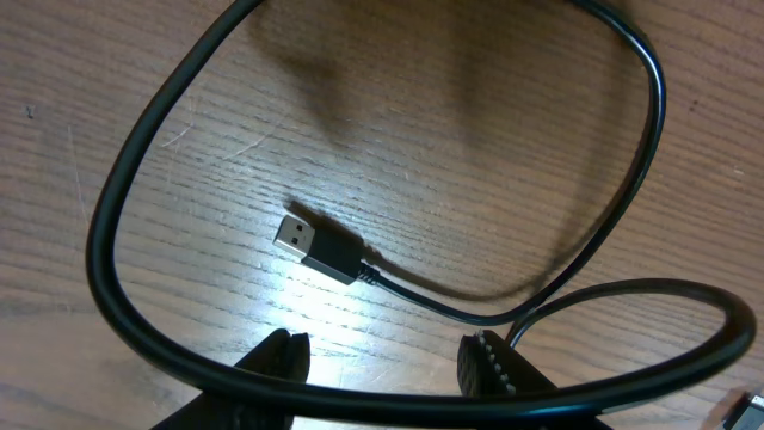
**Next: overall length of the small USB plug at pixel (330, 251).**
around 3.5 cm

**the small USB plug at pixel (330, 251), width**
around 1.6 cm

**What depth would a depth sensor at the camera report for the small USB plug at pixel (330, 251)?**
around 14.6 cm

